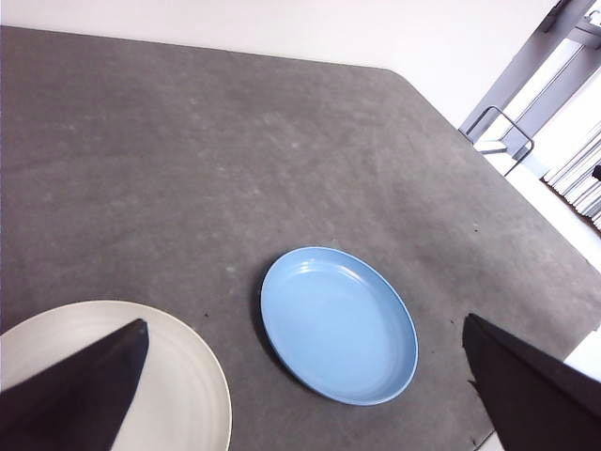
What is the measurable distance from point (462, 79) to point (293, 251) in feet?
3.90

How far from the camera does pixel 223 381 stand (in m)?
0.38

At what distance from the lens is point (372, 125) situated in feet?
2.96

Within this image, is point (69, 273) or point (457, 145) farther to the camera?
point (457, 145)

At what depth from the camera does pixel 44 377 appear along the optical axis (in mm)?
89

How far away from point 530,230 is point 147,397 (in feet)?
2.62

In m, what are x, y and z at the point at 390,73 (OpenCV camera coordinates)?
(0.221, -0.408, 1.147)

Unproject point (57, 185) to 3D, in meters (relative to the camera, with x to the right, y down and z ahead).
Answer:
(-0.273, -0.044, 0.468)

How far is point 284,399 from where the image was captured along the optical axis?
16.43 inches

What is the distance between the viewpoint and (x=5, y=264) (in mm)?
391

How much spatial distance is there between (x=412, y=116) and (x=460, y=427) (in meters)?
0.73

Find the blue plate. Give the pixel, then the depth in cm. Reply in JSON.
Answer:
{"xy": [338, 324], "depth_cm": 49.7}

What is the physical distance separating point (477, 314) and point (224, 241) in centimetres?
38.6

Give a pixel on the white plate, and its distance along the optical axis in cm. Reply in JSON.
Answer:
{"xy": [179, 385], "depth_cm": 38.5}

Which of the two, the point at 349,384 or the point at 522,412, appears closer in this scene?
the point at 522,412

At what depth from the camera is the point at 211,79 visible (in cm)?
74.7

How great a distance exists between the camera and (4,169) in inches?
17.85

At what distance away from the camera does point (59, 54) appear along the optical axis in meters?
0.61

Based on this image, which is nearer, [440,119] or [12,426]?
[12,426]
